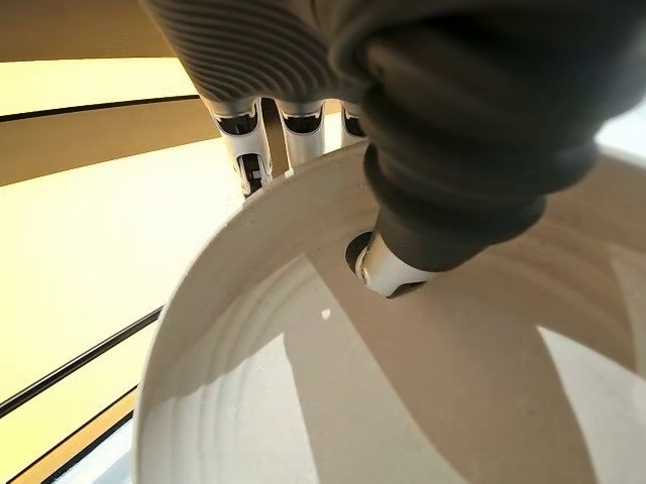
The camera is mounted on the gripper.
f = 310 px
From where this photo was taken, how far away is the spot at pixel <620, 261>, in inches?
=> Roughly 4.3 inches
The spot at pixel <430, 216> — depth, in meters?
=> Roughly 0.067 meters
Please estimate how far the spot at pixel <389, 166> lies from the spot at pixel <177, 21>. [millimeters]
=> Roughly 54 millimeters
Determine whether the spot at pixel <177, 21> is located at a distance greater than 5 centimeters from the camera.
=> Yes
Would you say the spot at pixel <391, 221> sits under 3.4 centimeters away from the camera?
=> No
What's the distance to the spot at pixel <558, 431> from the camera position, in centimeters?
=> Roughly 11.1 centimeters
